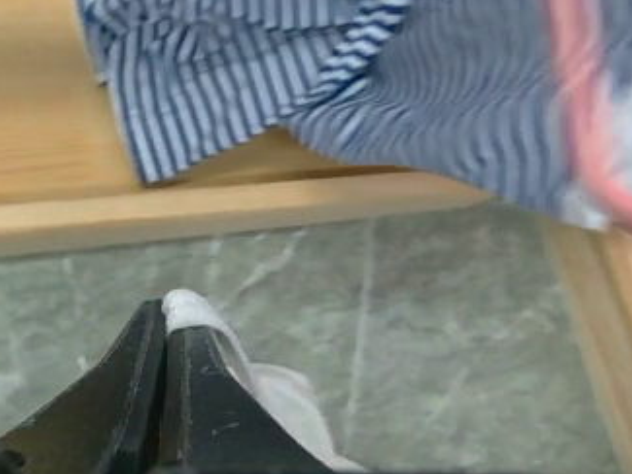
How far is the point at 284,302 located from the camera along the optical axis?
0.471 metres

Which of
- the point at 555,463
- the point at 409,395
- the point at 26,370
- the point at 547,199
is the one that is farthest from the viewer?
the point at 555,463

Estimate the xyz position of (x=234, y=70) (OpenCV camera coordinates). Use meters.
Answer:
(-0.047, -0.094, 0.427)

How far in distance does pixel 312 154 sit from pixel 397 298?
4.34 inches

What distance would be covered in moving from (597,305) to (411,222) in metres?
0.147

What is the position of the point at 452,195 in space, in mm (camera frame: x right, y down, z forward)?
(85, -27, 503)

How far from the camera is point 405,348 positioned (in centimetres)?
50.7

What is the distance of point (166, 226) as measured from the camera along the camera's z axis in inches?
16.05

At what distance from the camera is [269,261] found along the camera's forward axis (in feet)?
1.549

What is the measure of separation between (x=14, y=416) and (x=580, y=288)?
39.9 centimetres

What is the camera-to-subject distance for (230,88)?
424mm

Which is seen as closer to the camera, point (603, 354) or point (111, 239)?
point (111, 239)

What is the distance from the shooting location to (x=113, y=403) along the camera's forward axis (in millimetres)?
90

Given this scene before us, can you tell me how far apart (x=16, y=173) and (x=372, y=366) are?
0.811ft

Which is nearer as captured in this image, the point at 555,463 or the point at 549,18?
the point at 549,18

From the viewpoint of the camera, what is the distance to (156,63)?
16.85 inches

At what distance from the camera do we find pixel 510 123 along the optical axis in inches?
11.07

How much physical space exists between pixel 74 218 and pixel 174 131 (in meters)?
0.089

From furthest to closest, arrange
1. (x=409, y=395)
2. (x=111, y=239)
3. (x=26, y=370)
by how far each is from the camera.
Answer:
(x=409, y=395)
(x=111, y=239)
(x=26, y=370)

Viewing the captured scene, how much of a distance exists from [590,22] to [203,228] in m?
0.236

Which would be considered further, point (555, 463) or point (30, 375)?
point (555, 463)

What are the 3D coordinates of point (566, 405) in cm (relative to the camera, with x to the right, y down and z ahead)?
(17.4, 11.8, 56.5)

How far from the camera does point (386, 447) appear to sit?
18.99 inches
